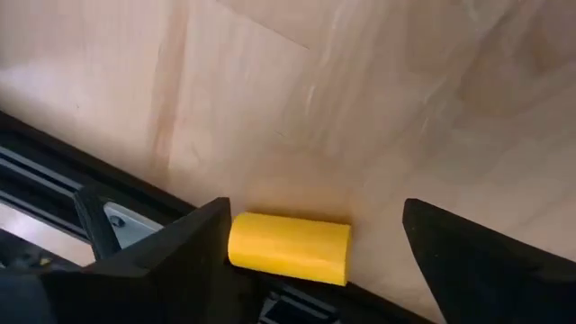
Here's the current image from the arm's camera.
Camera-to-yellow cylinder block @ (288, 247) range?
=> 14.3 centimetres
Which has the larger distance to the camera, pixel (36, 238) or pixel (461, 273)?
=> pixel (36, 238)
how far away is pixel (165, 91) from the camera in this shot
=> 13.7 centimetres
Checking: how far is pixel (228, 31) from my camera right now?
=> 11.1 centimetres
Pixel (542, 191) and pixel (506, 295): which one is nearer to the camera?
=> pixel (506, 295)
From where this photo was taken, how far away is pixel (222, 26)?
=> 11.0 centimetres
